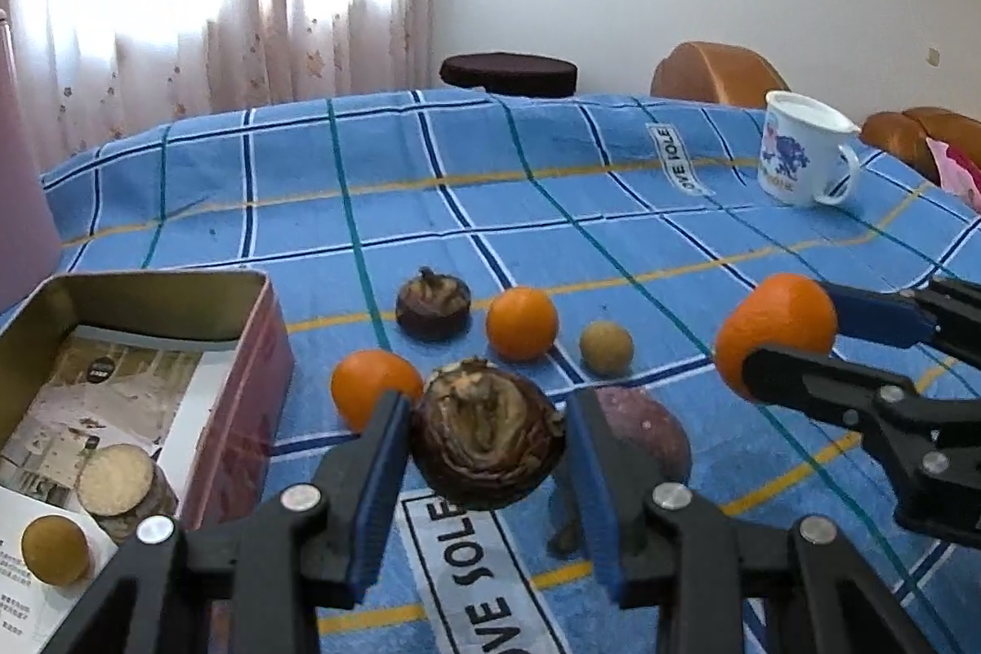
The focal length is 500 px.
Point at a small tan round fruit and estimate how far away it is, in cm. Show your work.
Pixel: (604, 342)
Endpoints: (580, 348), (633, 348)
Size in pixels = 633 - 580 = 53 px
Actual size ≈ 2.5 cm
Depth = focal length × actual size / size in pixels = 500 × 2.5 / 53 = 23.6 cm
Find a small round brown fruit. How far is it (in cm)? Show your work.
Pixel: (485, 431)
Endpoints: (416, 407), (551, 469)
Size in pixels = √((551 - 416)² + (469 - 407)²) = 149 px
Actual size ≈ 3.6 cm
Depth = focal length × actual size / size in pixels = 500 × 3.6 / 149 = 12.1 cm
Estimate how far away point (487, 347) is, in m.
0.245
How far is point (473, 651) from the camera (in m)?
0.121
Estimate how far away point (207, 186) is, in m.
0.361
